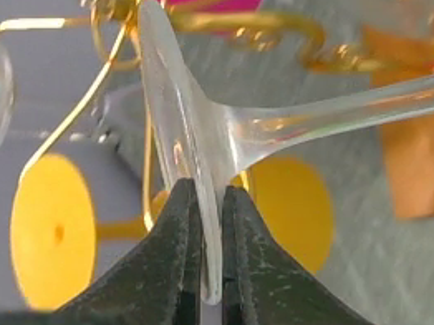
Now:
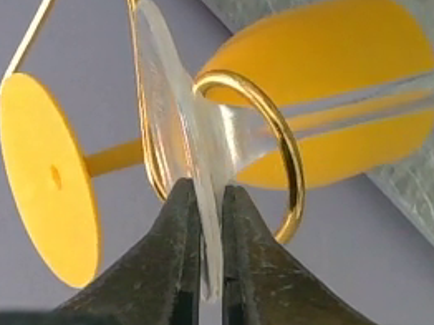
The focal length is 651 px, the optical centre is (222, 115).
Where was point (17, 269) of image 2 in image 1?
out of view
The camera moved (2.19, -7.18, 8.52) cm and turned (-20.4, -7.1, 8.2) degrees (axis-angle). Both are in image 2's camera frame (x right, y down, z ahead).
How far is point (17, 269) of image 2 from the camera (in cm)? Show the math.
In image 1: out of view, so can't triangulate
Depth by eye ≈ 45.3 cm
